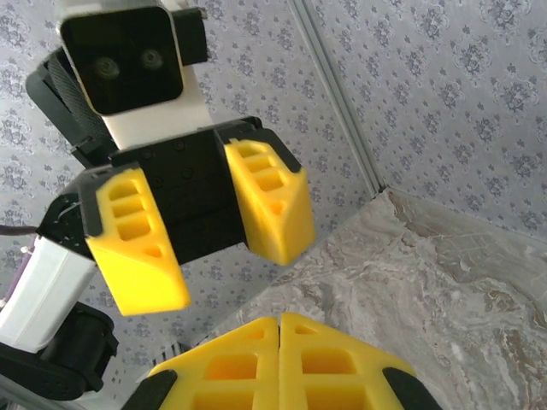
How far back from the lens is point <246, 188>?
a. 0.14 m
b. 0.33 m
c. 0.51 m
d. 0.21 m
a.
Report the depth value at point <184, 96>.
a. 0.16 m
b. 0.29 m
a.
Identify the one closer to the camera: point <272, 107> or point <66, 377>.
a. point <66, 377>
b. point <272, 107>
a.
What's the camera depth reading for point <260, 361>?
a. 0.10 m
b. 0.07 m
b.
